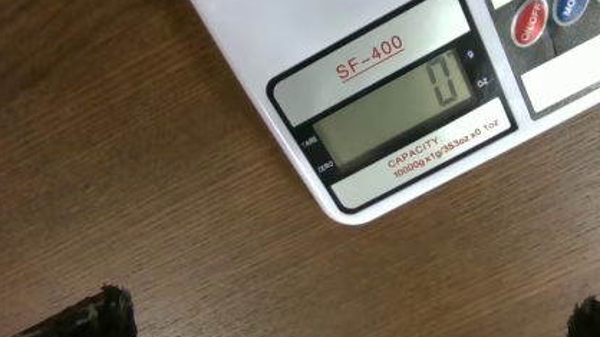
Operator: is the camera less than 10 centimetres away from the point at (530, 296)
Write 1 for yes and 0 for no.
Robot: 0
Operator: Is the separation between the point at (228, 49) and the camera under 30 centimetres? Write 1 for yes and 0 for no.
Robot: 1
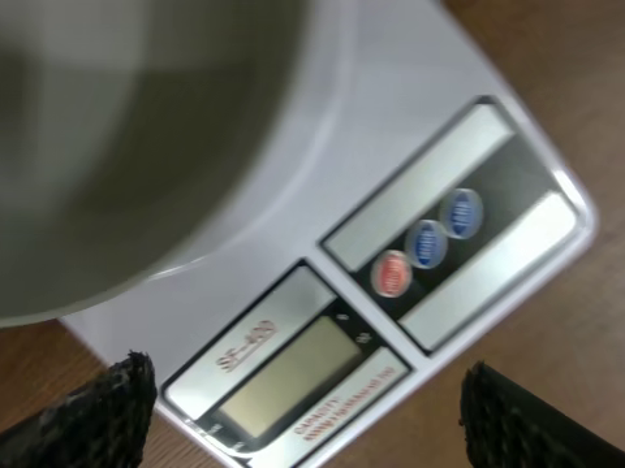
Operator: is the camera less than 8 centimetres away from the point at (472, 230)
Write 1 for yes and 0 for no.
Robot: 0
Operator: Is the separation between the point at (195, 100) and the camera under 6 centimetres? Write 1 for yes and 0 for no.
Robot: 0
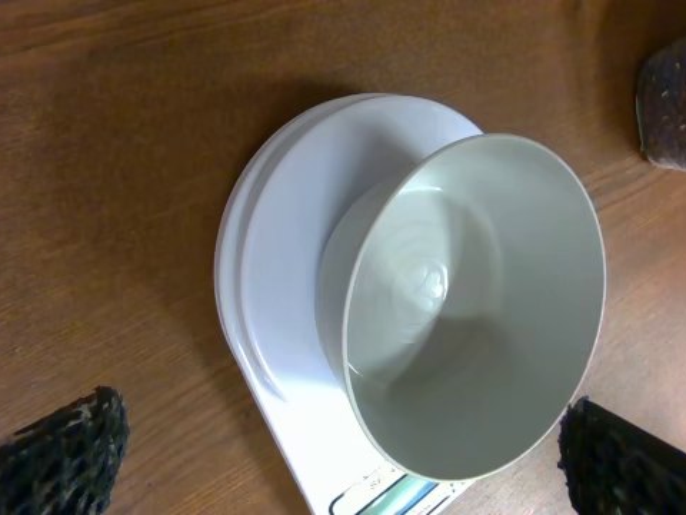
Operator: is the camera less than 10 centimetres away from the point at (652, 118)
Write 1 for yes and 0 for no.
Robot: 0
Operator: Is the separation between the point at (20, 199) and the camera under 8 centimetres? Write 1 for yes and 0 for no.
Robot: 0
